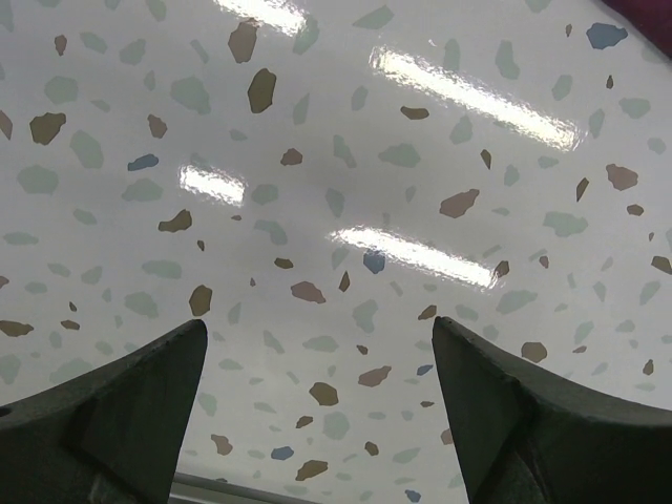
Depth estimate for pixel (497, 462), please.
9 centimetres
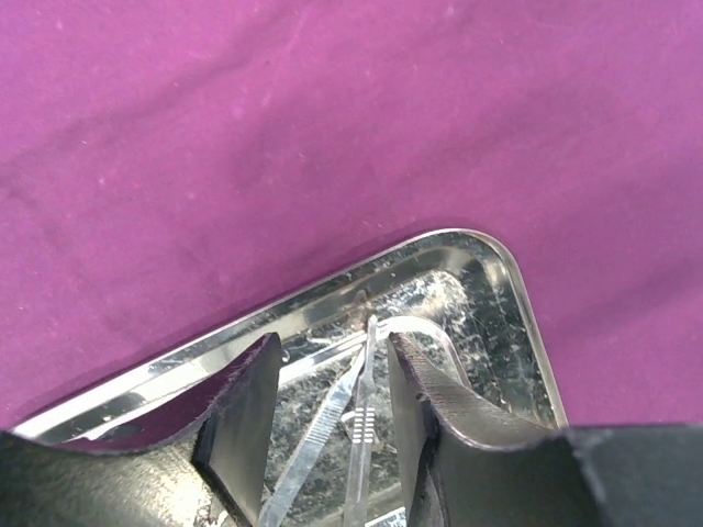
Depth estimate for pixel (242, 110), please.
15 centimetres
